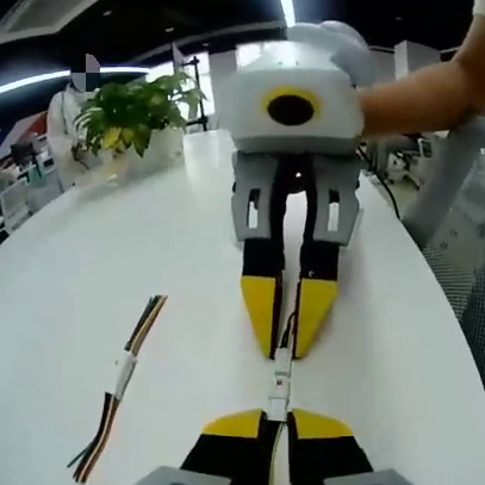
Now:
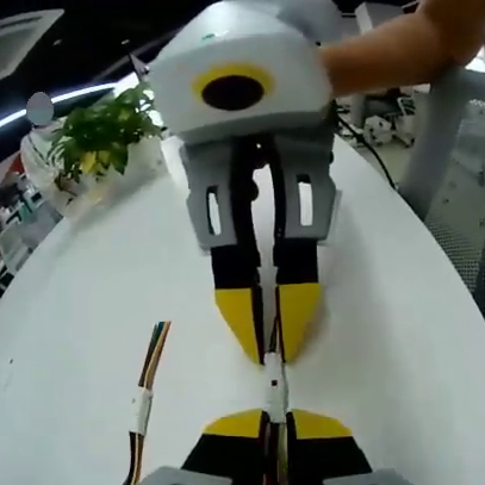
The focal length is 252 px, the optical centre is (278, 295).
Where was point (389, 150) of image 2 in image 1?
[399, 188]
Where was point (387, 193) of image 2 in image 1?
[393, 222]
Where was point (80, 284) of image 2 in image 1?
[79, 250]
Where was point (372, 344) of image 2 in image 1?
[363, 350]
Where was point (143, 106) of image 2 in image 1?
[175, 96]
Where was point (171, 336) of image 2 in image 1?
[165, 310]
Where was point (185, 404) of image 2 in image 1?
[170, 379]
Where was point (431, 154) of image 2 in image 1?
[441, 193]
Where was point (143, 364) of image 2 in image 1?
[133, 330]
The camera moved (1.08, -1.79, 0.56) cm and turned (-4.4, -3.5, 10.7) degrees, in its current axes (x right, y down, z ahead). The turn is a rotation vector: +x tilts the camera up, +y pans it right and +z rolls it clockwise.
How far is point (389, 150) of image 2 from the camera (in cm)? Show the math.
Same point in image 1: (399, 188)
Lens distortion: too large to triangulate
Depth ~ 247.6 cm
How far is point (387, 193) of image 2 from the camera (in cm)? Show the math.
Same point in image 1: (393, 222)
Lens distortion: too large to triangulate
Depth ~ 25.6 cm
